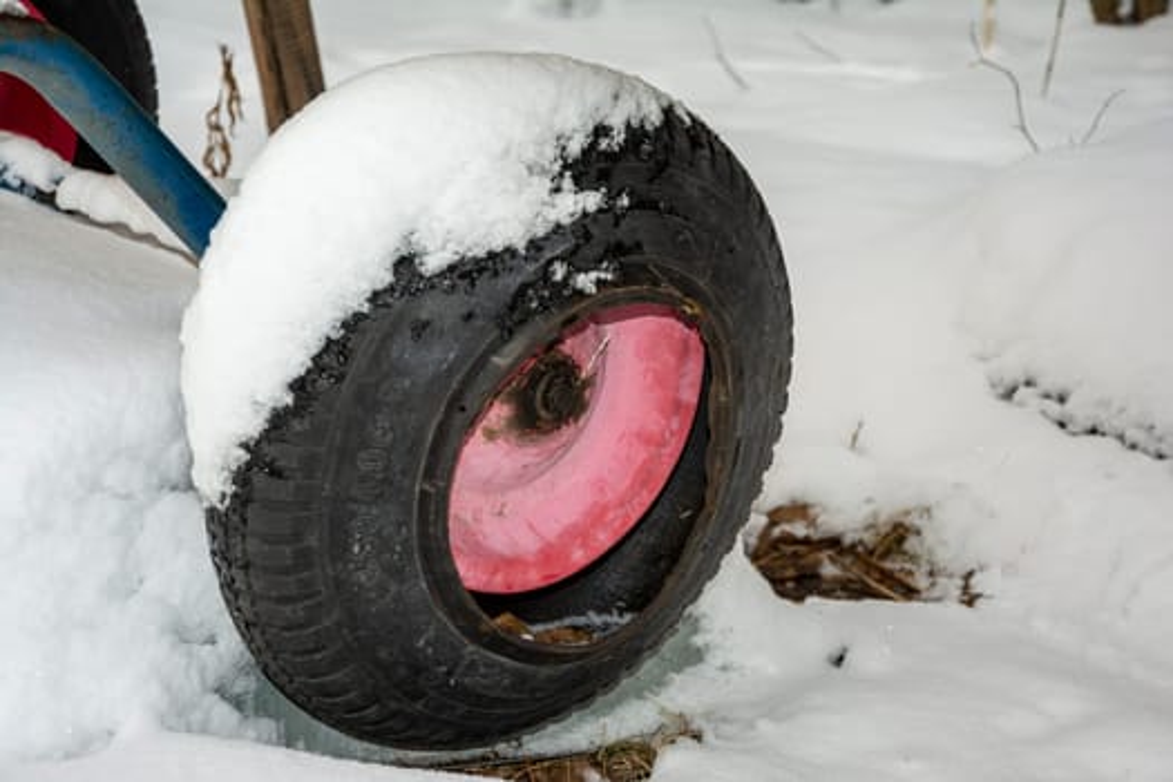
Input: Depth check: which is nearer the camera, the spot at x=988, y=211 or the red painted metal part near x=582, y=459?
Output: the red painted metal part near x=582, y=459
Input: Determine the additional camera distance of the spot at x=975, y=535 over the spot at x=456, y=322. Roughly is fine.
Output: 0.4 m
Input: Kindly provide the distance between the spot at x=456, y=322 and the red painted metal part near x=582, y=459. Roughly is fine.
Output: 0.2 m
Input: Give me the direct distance from the spot at x=975, y=535 to the spot at x=807, y=550. Roughly is fine.
Output: 0.1 m
